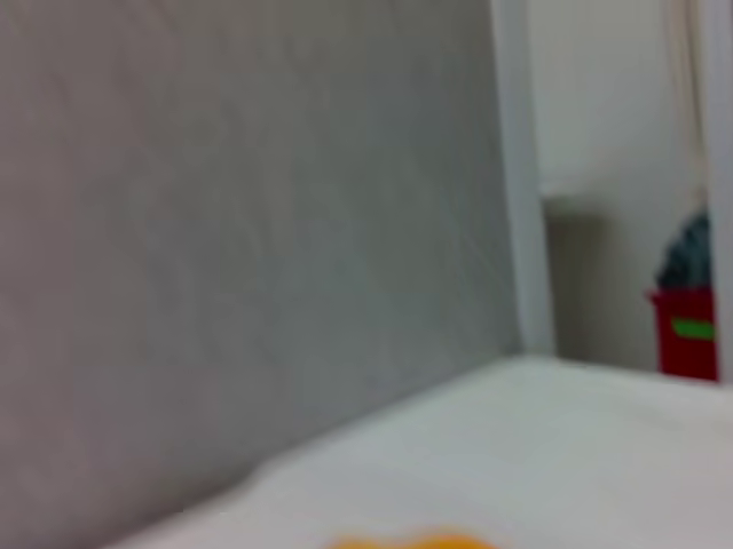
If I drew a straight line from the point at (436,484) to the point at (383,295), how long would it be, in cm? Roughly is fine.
Somewhere around 24 cm.
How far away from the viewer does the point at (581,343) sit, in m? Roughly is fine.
The camera is 2.09 m from the point at (581,343).
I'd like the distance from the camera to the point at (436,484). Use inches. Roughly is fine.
Approximately 21 in.
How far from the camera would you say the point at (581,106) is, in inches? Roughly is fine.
Estimated at 76 in.
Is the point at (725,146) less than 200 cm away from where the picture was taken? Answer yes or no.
yes
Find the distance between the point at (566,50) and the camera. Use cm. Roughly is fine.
About 193 cm.
